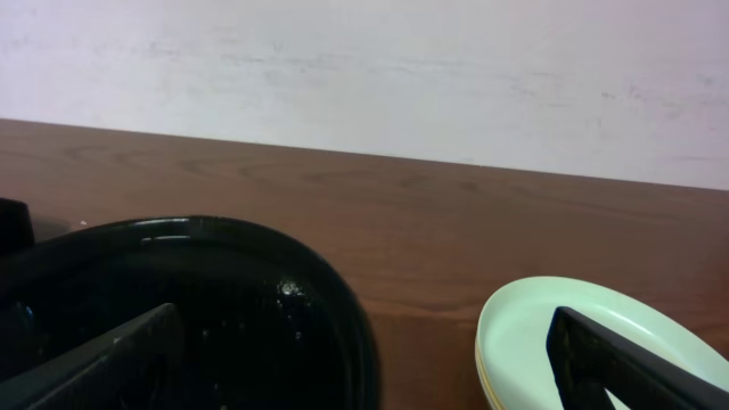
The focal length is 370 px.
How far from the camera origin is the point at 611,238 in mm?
438

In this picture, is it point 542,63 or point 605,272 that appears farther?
point 542,63

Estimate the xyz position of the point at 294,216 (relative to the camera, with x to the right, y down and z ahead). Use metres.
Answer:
(-0.080, 0.016, 0.442)

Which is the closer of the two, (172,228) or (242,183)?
(172,228)

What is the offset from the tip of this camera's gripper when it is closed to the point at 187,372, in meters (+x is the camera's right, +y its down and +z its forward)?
(-0.121, 0.083, 0.161)

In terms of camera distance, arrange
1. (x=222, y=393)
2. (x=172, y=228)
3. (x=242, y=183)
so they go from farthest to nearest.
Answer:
(x=242, y=183) → (x=172, y=228) → (x=222, y=393)

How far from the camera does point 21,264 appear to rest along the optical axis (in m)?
0.326

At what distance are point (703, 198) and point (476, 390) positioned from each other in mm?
524

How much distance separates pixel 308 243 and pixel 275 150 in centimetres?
25.8

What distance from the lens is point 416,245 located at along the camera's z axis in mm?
407

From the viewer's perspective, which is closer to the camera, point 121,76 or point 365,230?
point 365,230

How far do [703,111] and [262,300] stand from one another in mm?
660

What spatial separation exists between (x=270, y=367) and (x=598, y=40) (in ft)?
1.881

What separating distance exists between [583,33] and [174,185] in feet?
1.950

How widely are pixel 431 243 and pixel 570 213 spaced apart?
211 millimetres

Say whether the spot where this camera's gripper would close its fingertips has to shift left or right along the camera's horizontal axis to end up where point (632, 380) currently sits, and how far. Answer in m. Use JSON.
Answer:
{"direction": "right", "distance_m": 0.049}

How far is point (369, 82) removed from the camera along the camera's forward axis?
0.558 m

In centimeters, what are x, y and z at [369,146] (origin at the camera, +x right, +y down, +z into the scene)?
(1.4, -9.4, 60.8)

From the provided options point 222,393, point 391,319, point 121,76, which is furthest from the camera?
point 121,76

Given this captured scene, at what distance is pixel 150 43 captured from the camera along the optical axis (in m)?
0.567

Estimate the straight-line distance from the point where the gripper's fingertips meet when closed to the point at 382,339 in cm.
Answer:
21.5

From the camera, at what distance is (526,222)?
1.502ft

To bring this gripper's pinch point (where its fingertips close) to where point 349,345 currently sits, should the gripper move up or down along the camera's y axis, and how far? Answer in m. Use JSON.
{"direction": "down", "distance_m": 0.074}

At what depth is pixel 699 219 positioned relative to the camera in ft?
1.595

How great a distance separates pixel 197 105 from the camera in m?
0.608

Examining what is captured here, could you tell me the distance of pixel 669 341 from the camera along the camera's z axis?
292 millimetres

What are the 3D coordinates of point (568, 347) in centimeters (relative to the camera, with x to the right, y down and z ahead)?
(4.9, 3.4, 8.7)
